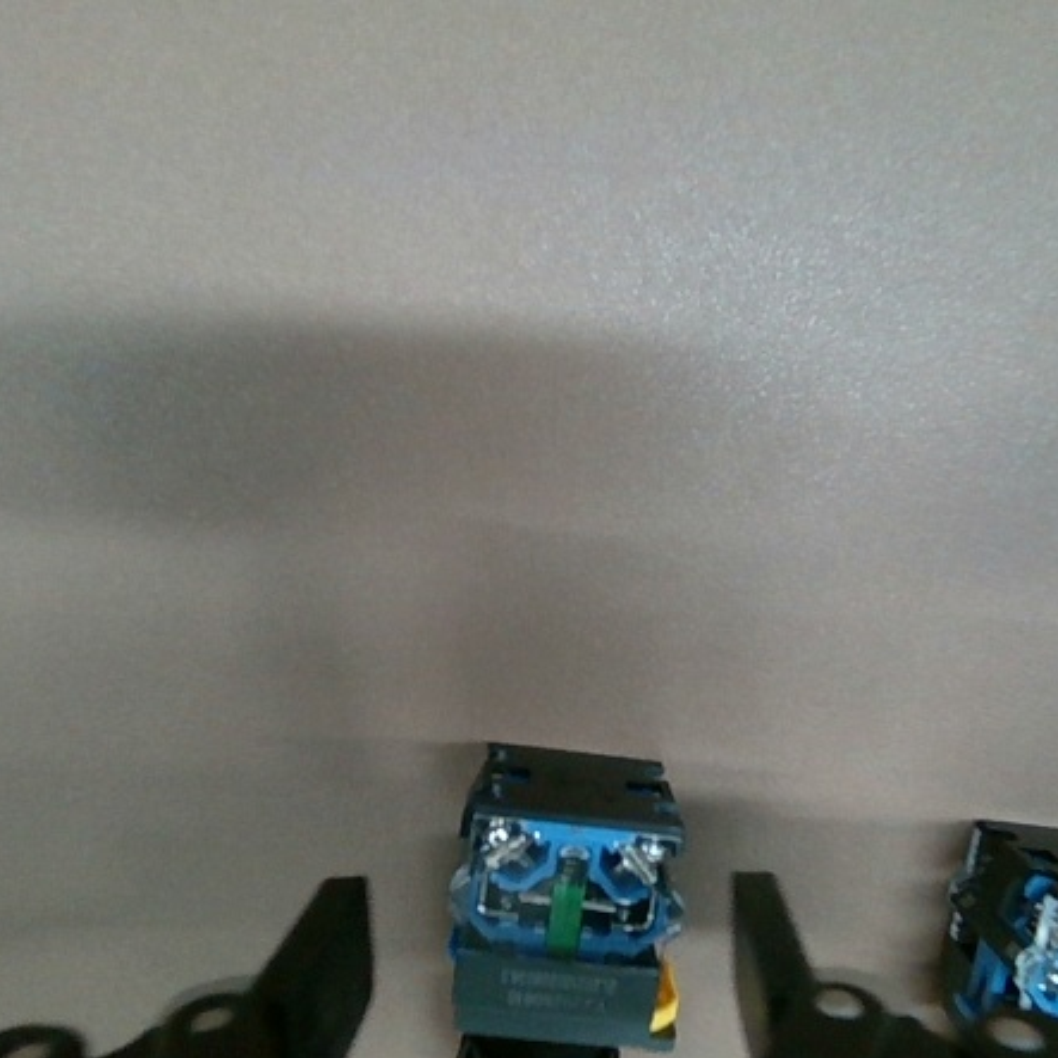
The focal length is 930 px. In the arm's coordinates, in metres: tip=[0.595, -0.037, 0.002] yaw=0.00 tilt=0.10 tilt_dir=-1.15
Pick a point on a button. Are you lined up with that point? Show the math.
Button: pixel (560, 918)
Going straight down, the gripper lands at: (549, 913)
Gap right in the picture ≈ 0.002 m
Gap up in the picture ≈ 0.013 m
Picture right, in the arm's axes = (cos(yaw), sin(yaw)) = (cos(0.00), sin(0.00)) = (1.000, 0.000)
Picture up, in the arm's axes = (-sin(yaw), cos(yaw)) = (0.000, 1.000)
Move = gap right × picture right + gap up × picture up = 0.002 × (1.000, 0.000) + 0.013 × (0.000, 1.000) = (0.002, 0.013) m
Goal = tip + move = (0.595, -0.037) + (0.002, 0.013) = (0.597, -0.024) m
Distance to move = √(0.002² + 0.013²) = 0.013 m
Lined up (within 0.02 m)? 0.013 < 0.02, so yes
